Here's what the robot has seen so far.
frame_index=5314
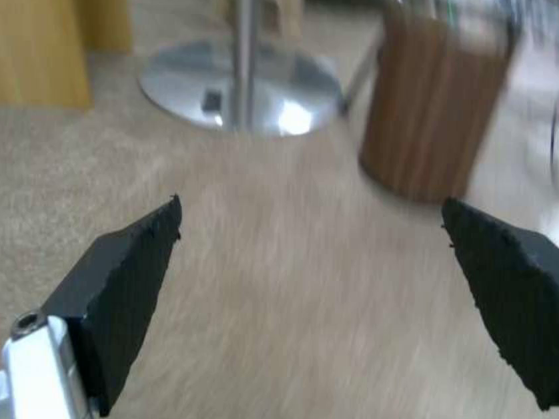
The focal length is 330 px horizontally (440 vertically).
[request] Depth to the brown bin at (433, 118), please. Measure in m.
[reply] Maybe 0.501 metres.
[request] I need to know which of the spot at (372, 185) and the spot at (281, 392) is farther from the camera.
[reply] the spot at (372, 185)
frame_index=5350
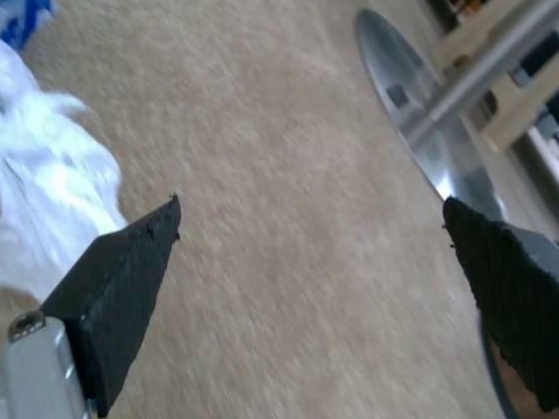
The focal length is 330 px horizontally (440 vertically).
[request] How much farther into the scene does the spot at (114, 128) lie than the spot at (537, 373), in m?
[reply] Roughly 0.150 metres.
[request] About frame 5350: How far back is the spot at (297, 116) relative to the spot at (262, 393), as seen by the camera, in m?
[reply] The gap is 0.172 metres.
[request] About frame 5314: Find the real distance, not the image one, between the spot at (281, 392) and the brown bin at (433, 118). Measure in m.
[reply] Approximately 0.385 metres.
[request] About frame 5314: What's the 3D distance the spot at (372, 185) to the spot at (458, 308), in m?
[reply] About 0.220 metres.
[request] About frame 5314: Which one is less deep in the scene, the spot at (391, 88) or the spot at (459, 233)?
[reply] The spot at (459, 233), it seems.
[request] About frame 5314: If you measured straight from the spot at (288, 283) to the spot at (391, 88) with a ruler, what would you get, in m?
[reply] 0.302 metres or so.
